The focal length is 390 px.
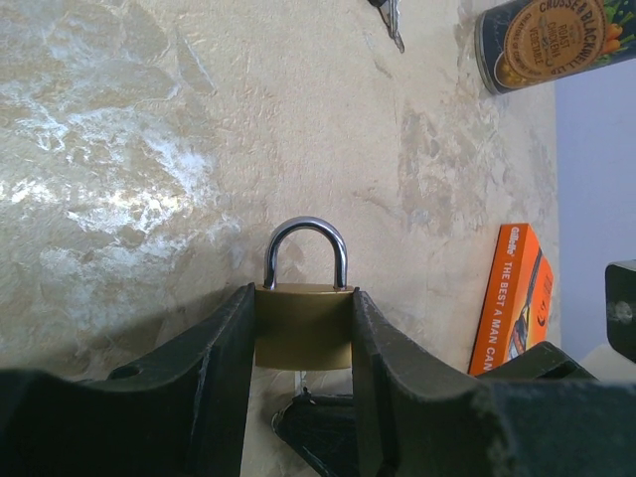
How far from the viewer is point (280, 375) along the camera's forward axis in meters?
0.168

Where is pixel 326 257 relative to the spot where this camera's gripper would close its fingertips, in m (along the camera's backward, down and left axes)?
(-0.042, -0.016, -0.009)

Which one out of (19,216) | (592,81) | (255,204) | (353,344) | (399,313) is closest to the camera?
(19,216)

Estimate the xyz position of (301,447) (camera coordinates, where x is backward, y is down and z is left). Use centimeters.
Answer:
(-15.2, 8.1, 0.9)

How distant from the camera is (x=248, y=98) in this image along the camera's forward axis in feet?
0.520

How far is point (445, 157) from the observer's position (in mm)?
284

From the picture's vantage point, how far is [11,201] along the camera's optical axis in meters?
0.102

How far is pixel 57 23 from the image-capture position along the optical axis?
0.111 metres

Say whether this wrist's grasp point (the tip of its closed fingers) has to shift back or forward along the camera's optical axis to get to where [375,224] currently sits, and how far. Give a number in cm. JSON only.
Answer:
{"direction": "forward", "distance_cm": 7.2}

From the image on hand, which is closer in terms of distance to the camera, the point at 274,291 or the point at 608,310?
the point at 274,291

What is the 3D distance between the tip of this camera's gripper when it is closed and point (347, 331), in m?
0.020

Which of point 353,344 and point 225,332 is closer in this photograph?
point 225,332

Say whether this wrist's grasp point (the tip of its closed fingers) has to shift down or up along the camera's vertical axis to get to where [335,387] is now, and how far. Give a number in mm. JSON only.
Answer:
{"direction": "down", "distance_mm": 48}

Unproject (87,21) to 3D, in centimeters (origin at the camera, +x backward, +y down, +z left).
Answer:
(-11.6, -6.7, 7.2)

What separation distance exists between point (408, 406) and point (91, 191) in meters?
0.108

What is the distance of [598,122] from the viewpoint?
52.4 centimetres

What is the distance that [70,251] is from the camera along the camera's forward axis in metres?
0.112

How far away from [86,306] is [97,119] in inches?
2.24

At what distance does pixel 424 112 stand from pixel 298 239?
0.146 meters

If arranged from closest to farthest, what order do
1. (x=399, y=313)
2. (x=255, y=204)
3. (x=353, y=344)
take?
(x=353, y=344)
(x=255, y=204)
(x=399, y=313)

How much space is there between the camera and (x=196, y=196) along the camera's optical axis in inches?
5.55

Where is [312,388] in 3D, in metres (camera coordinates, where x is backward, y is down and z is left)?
(-0.182, 0.069, 0.006)

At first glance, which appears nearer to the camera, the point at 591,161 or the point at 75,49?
the point at 75,49

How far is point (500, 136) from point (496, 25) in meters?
0.098

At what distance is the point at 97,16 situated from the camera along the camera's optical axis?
0.118 m

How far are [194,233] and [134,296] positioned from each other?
30mm

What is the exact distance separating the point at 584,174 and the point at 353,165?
0.481 meters
